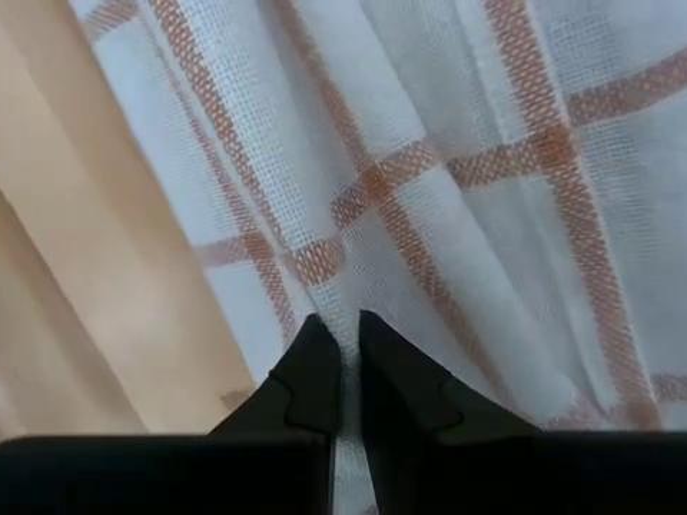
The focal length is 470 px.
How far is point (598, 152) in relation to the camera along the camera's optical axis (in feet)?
0.328

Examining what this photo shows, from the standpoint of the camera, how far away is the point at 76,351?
0.594 ft

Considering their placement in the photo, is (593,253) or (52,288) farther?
(52,288)

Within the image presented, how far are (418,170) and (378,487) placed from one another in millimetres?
65

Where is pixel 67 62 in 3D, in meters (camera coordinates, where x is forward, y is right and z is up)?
(0.133, -0.084, 0.060)

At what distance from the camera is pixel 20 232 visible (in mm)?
166

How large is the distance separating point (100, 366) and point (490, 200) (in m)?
0.160

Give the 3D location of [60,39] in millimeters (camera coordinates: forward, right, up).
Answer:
(131, -85, 66)

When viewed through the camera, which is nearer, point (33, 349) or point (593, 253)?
point (593, 253)

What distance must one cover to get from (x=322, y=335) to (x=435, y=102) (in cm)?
5.7

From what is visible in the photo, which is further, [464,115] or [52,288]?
[52,288]

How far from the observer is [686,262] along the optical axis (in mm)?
102

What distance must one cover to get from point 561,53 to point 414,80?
2.9cm

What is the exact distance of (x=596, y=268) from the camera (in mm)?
108

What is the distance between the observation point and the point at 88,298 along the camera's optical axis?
16.8cm

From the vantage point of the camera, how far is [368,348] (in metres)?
0.086

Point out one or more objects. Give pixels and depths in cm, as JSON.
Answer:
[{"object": "towel", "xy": [493, 186], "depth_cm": 10.7}]

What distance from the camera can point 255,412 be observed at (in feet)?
0.199
